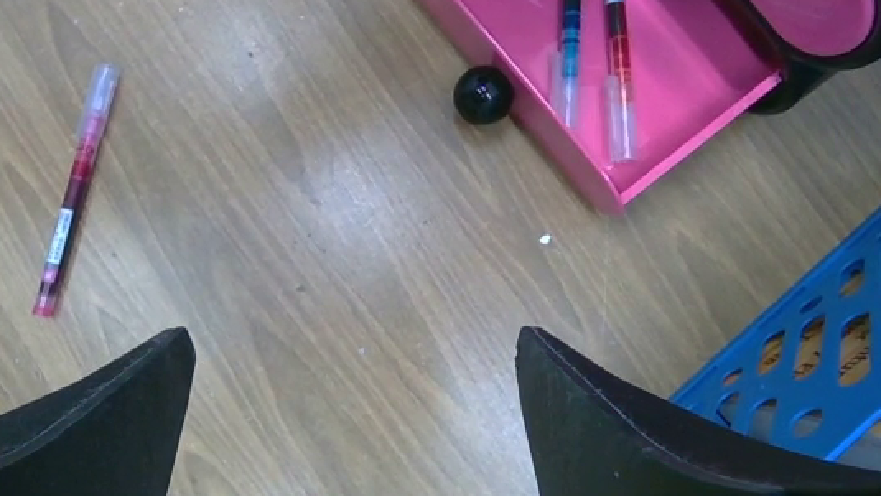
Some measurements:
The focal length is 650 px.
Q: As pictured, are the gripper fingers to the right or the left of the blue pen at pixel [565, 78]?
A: left
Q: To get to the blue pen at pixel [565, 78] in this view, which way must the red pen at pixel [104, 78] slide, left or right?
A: right
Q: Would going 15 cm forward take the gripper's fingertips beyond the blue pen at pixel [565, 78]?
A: no
